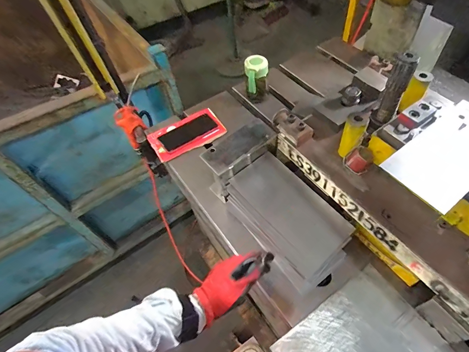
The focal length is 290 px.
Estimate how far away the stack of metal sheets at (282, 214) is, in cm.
61.8
